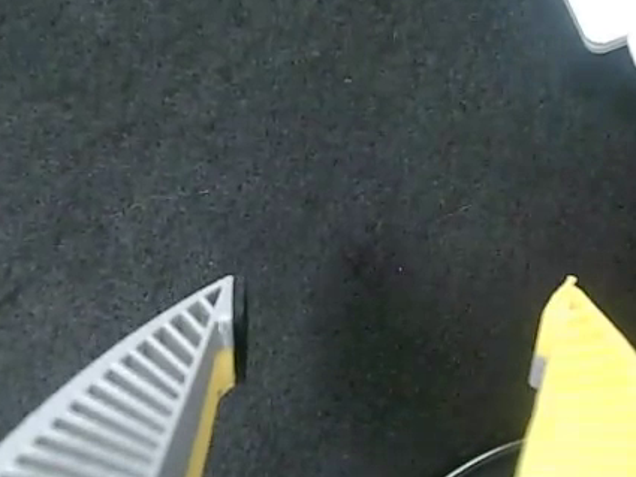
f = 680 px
more distant of point (157, 383) / point (463, 3):
Point (463, 3).
more distant of point (391, 33) / point (184, 316):
Point (391, 33).
point (433, 241) camera range:
165 mm.
